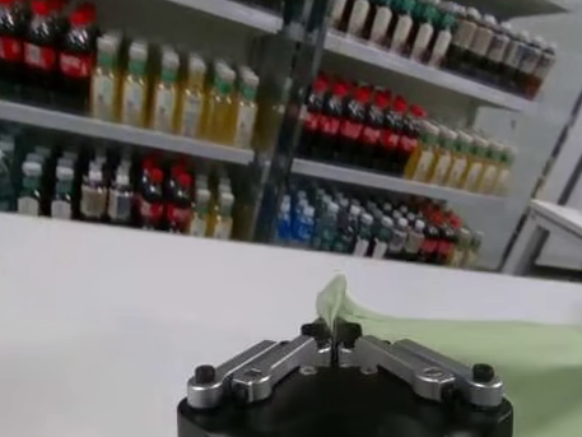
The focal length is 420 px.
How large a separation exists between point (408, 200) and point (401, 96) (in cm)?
40.2

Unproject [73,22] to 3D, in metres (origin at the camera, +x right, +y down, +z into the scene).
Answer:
(-0.505, -0.455, 0.995)

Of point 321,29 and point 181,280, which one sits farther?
point 321,29

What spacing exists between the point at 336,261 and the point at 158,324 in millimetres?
258

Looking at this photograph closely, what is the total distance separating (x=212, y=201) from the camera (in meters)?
1.281

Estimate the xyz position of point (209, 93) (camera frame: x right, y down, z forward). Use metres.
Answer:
(-0.218, -0.335, 1.145)

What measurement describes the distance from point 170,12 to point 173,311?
118.6cm

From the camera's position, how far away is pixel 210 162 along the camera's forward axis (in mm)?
1384

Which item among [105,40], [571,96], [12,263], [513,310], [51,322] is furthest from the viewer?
[571,96]

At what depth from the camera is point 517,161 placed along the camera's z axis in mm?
1513

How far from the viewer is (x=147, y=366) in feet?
1.000

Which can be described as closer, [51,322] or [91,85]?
[51,322]

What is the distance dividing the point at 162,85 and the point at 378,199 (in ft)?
2.912

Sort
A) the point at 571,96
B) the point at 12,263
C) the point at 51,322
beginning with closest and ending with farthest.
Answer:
the point at 51,322 < the point at 12,263 < the point at 571,96

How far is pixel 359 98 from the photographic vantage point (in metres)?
1.270

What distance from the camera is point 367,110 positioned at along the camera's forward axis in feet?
4.201

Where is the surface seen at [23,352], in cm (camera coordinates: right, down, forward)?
(-18.2, 9.1, 28.8)

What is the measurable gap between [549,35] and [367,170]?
0.850 m

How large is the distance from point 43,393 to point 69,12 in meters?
1.082

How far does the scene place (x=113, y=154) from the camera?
4.232ft

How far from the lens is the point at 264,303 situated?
41.5 cm

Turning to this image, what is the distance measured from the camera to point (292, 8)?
1.055m
